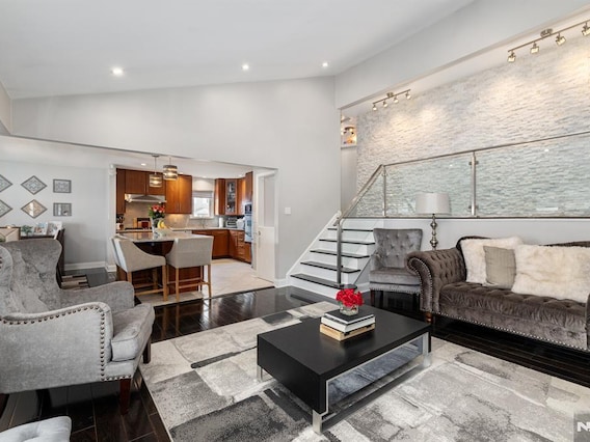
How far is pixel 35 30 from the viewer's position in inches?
89.4

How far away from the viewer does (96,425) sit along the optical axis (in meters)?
1.80

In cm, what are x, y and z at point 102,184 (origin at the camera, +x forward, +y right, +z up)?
(756, -478, 92)

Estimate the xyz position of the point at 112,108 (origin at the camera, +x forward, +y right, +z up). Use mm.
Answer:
(3850, -2306, 1432)

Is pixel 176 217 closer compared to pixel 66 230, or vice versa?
pixel 66 230

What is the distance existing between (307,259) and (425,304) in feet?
8.74

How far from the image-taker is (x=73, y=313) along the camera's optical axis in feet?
6.02

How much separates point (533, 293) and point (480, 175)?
196 cm

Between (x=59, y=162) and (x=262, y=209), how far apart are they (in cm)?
467

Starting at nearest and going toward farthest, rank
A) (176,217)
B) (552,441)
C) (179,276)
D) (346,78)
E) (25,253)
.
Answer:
(552,441)
(25,253)
(179,276)
(346,78)
(176,217)

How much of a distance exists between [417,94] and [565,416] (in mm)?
5370

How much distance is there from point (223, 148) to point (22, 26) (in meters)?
2.72

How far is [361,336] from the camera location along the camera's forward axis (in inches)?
82.7

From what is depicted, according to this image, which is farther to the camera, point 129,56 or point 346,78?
point 346,78

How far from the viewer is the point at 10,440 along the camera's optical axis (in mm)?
1119

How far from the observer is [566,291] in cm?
261

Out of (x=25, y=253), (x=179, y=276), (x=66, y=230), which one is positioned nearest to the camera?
(x=25, y=253)

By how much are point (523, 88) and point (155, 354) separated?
5.85 m

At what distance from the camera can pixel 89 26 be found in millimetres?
2370

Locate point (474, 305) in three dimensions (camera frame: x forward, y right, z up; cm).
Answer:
(292, 183, -86)

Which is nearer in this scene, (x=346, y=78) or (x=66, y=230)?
(x=346, y=78)

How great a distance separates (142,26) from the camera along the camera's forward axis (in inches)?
101

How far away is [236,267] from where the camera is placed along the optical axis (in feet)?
24.4
